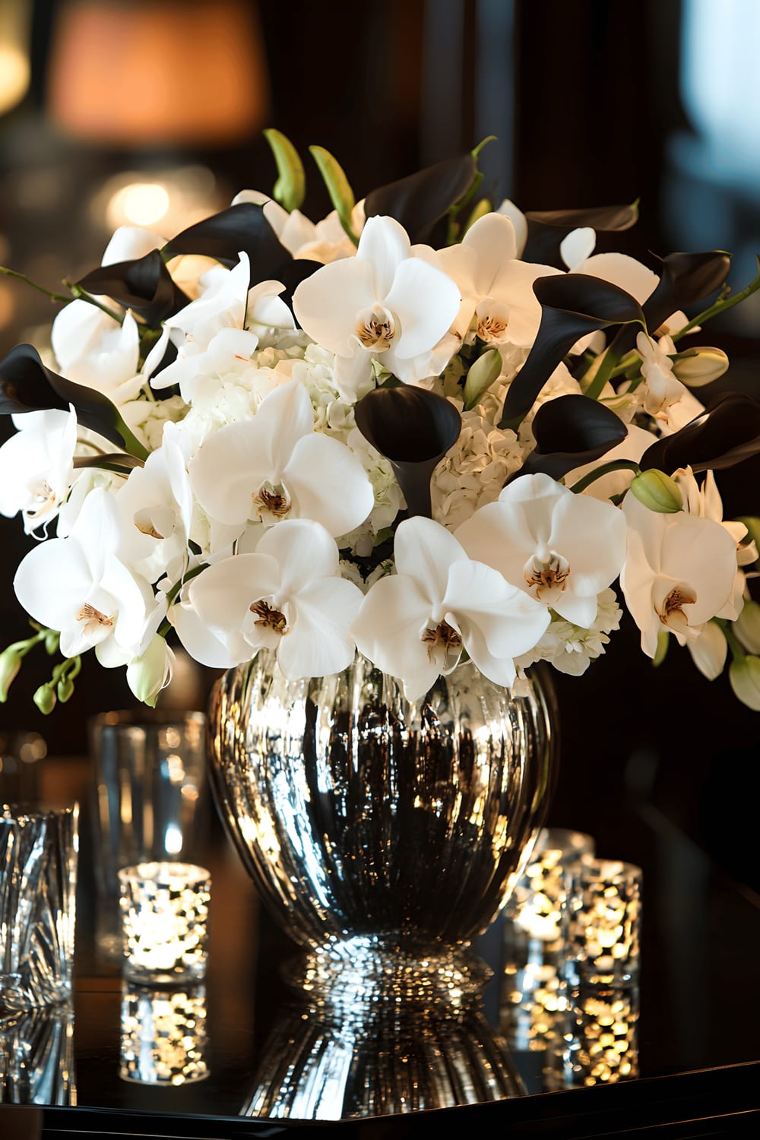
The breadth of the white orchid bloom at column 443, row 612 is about 0.10 metres.
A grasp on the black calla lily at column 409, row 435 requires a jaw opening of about 0.05 metres.
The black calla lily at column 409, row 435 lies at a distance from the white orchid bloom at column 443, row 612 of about 0.10 metres.
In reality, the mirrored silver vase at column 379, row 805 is 0.20 metres wide.
